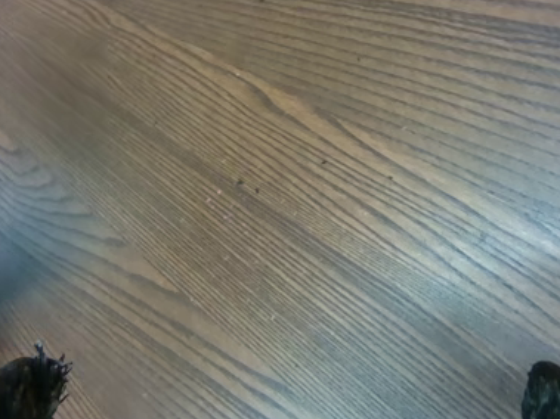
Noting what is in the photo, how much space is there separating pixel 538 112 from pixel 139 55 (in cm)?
31.4

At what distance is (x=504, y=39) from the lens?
0.868ft

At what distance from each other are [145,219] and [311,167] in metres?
0.15

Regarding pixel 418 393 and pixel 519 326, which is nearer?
pixel 519 326

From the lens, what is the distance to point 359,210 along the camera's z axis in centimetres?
29.5

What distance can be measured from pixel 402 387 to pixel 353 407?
33 millimetres

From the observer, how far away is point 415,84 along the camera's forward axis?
11.31 inches

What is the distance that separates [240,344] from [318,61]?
0.20 m

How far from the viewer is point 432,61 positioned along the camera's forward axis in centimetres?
28.4

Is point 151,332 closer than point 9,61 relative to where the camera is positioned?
Yes

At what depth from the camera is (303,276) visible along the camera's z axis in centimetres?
30.8

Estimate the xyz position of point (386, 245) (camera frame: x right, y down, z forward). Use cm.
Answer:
(6.3, 2.1, 28.3)

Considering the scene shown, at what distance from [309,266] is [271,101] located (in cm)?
12.0

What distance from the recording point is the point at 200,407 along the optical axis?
335mm

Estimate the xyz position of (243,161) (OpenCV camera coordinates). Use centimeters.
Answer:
(-2.6, -3.4, 34.3)

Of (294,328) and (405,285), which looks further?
(294,328)

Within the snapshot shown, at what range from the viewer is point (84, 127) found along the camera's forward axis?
0.43 meters

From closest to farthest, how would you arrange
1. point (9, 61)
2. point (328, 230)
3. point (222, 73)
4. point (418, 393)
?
point (418, 393) → point (328, 230) → point (222, 73) → point (9, 61)

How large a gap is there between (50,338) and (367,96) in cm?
33.6

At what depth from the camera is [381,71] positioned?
29.9cm

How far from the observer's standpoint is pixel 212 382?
33.2cm

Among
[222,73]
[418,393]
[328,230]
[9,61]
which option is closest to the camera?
[418,393]

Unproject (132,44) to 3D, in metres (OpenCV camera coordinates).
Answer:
(-0.127, -0.143, 0.417)
